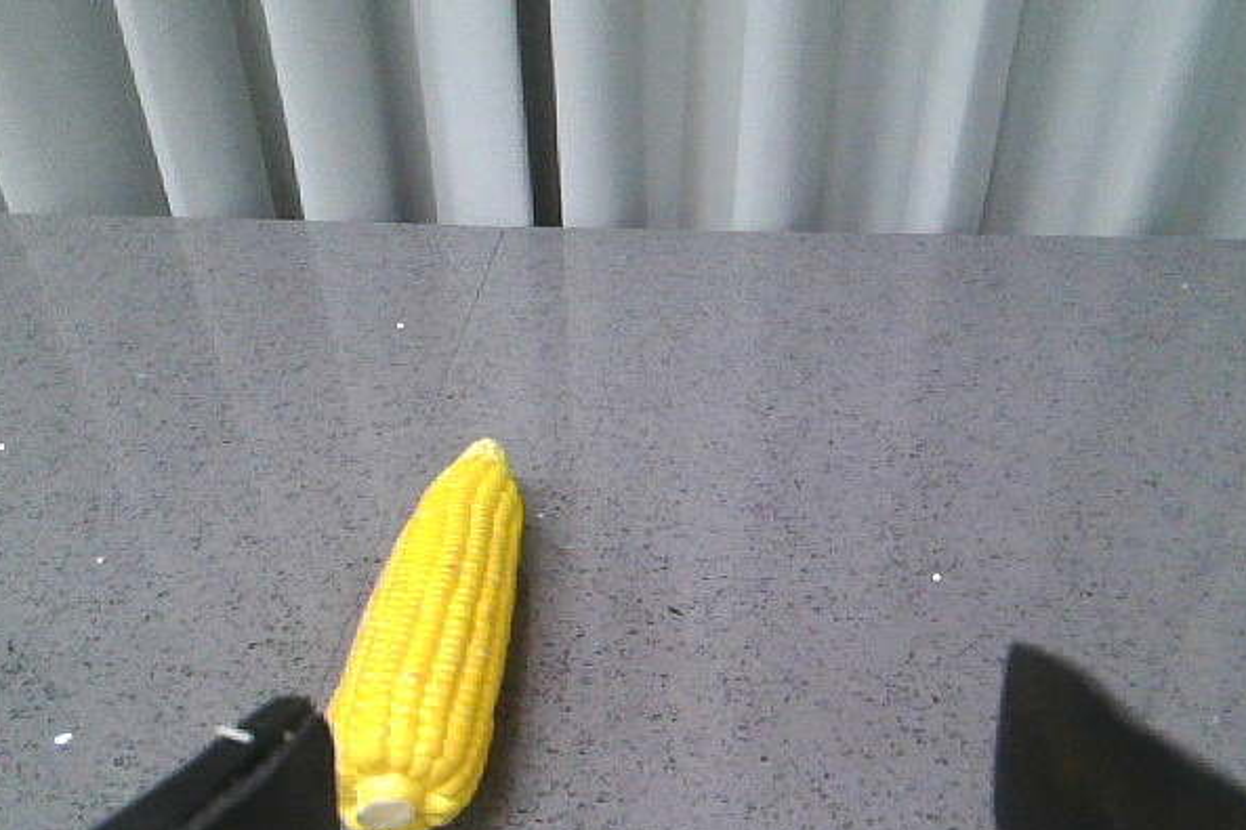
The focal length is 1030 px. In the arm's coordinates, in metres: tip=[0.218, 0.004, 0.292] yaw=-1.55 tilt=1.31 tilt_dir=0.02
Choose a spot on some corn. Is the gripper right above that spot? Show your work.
Corn: at (410, 713)
Spot straight below the gripper: below the image
Offset right in the image ~ -0.077 m
Offset up in the image ~ 0.126 m
Image right, in the arm's axes = (cos(yaw), sin(yaw)) = (cos(-1.55), sin(-1.55)) = (0.021, -1.000)
Image up, in the arm's axes = (-sin(yaw), cos(yaw)) = (1.000, 0.021)
Move = offset right * image right + offset up * image up = -0.077 * (0.021, -1.000) + 0.126 * (1.000, 0.021) = (0.124, 0.080) m
Goal = tip + move = (0.218, 0.004) + (0.124, 0.080) = (0.342, 0.084) m
Distance to move = sqrt(0.124**2 + 0.080**2) = 0.148 m
Lined up (within 0.02 m)? 0.148 >= 0.02, so no
